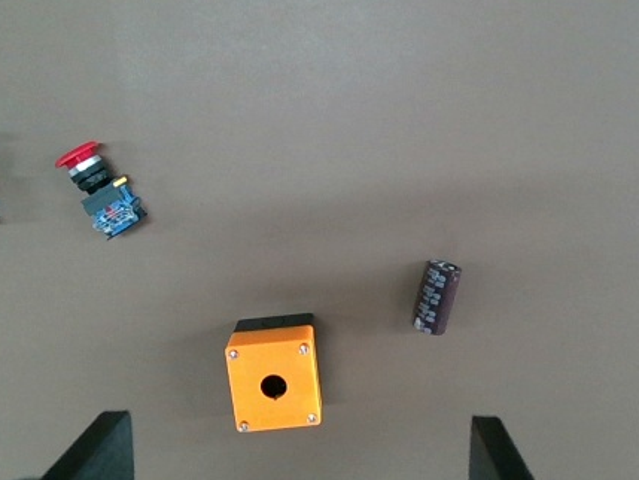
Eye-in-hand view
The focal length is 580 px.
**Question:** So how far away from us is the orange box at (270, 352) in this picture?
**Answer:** 18.7 in.

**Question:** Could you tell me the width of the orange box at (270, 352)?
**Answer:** 2.8 in.

